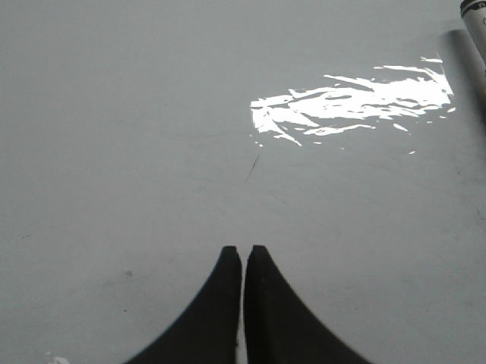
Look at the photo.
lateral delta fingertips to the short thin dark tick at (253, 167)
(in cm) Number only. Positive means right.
0.7
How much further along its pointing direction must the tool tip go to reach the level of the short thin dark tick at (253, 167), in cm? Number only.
9.8
